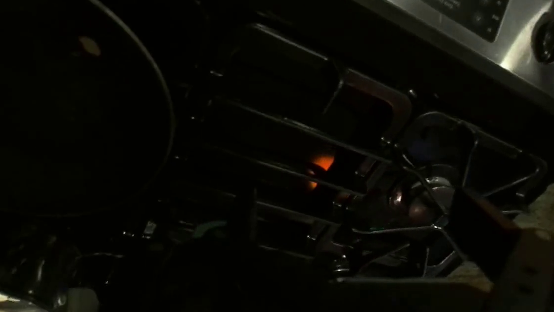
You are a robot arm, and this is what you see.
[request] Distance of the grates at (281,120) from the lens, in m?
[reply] Somewhere near 0.341 m.
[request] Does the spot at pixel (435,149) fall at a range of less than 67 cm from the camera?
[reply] yes
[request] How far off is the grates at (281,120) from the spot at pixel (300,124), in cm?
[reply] My estimate is 3.2 cm.
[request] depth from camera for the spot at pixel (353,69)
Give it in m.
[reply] Roughly 0.339 m from the viewpoint.
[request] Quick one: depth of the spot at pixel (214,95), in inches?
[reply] Its depth is about 12.9 in.
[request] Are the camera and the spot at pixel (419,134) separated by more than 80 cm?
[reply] no
